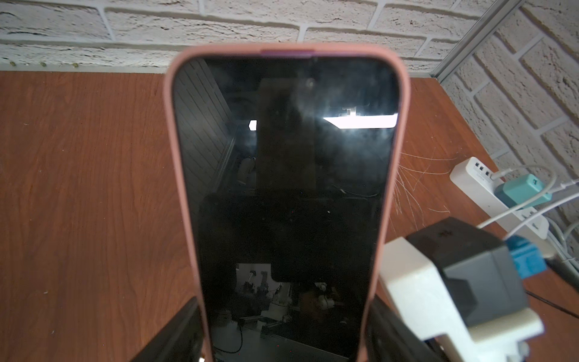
### how far is point (375,341) from point (143,293) in real life
(in centimeters) Round it.
23 centimeters.

### Of point (423,76) and point (145,150), which lies nearer to the camera?
Point (145,150).

### Estimate how far from the lens point (143,293) is. (in centimeters) Round it.
22 centimeters.

### For this image, determine the depth of point (502,255). (in centimeters) Round it.
8 centimeters.

